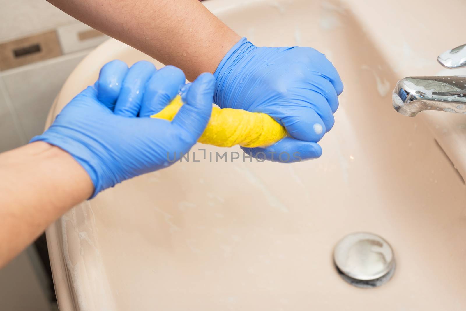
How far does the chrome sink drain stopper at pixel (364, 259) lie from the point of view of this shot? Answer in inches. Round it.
27 inches
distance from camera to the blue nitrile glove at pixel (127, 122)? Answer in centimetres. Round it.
53 centimetres
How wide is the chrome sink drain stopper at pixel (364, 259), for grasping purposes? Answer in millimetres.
61 millimetres
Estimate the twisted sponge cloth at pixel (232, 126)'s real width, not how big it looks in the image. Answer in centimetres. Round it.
4 centimetres
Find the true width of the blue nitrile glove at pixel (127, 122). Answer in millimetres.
101 millimetres
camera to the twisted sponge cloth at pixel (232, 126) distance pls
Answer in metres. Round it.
0.58 metres
